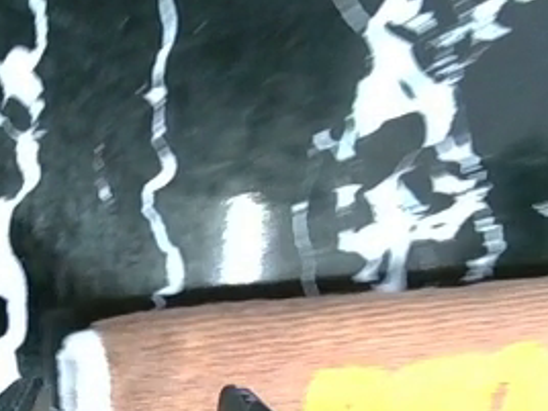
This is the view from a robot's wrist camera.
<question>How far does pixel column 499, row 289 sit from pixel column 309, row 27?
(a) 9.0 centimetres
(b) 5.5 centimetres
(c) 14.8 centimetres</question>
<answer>a</answer>
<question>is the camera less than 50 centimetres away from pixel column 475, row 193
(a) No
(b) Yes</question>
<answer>b</answer>
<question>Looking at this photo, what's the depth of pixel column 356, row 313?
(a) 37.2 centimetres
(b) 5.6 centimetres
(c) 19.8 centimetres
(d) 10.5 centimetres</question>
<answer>c</answer>
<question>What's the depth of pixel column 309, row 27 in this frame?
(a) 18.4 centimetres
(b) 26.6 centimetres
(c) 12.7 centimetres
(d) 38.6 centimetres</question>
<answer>a</answer>
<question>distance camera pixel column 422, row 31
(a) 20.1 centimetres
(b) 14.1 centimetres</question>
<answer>a</answer>
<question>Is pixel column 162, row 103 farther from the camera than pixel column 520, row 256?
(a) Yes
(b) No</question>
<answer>b</answer>
